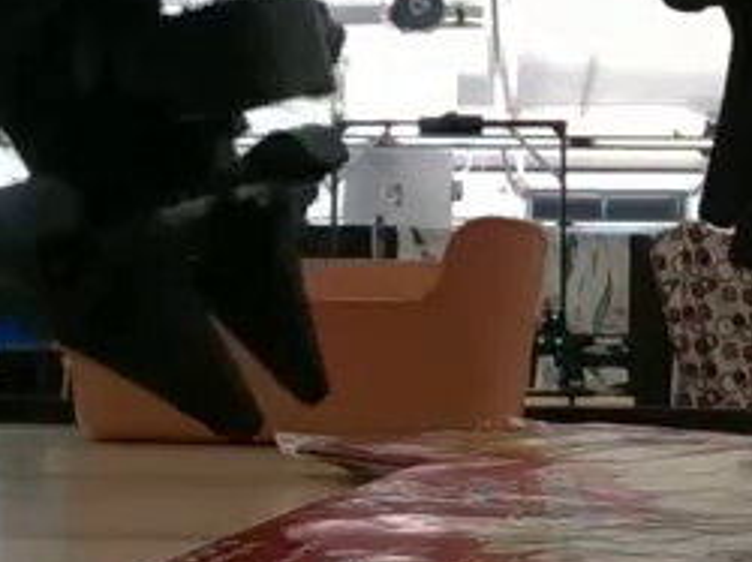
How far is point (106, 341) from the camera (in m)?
0.307
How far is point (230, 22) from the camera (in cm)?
28.1
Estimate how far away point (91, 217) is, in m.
0.265
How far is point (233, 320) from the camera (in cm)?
36.3
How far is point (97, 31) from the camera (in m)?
0.305
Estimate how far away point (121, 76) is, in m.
0.296
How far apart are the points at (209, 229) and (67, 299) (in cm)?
8.2
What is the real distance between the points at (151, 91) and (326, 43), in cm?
5.6
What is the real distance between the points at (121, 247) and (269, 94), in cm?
6.1
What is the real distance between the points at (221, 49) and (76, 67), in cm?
5.2
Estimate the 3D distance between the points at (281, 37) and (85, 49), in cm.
6.2
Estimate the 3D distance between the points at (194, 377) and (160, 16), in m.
0.126
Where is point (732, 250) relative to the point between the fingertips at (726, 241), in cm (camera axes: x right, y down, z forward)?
0.6, 0.2, 1.9
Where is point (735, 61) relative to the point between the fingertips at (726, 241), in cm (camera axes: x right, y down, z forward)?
-0.2, -5.5, -2.5
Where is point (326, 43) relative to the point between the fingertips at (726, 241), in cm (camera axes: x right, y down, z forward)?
-13.1, -6.3, -1.3
